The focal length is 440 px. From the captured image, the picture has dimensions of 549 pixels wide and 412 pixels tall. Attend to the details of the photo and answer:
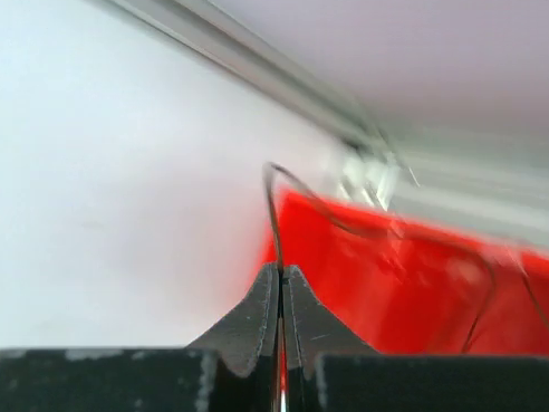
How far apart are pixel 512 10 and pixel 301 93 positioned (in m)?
0.200

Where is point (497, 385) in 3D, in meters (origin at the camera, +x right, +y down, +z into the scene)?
(0.017, 0.013, 0.031)

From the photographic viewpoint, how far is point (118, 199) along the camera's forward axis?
0.316 m

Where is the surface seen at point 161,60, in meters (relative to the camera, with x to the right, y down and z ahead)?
(-0.081, -0.104, 0.319)

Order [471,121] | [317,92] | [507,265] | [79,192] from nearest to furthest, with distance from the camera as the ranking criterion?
[507,265] → [79,192] → [471,121] → [317,92]

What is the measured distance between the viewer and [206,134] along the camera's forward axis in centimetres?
35.5

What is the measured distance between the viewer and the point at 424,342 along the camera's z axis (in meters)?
0.327

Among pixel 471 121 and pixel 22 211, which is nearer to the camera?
pixel 22 211

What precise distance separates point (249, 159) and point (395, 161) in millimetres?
147

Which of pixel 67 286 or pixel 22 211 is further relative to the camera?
pixel 67 286

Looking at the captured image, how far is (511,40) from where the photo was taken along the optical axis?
232 millimetres

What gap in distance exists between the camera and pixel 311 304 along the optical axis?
0.106 metres

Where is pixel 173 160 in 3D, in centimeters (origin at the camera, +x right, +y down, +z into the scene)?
(-7.7, -3.5, 33.9)

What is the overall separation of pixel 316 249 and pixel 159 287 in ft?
0.470

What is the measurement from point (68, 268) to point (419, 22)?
0.272 metres

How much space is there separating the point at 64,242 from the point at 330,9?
0.228 m

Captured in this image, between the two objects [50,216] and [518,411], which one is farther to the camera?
[50,216]

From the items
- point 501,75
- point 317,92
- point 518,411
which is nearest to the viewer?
point 518,411

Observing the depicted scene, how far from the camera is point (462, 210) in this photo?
36.7 centimetres

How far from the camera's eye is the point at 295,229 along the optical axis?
38.0 centimetres

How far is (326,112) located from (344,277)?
0.507 feet

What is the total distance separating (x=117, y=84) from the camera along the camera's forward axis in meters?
0.302

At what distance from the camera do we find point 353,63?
32.5 cm
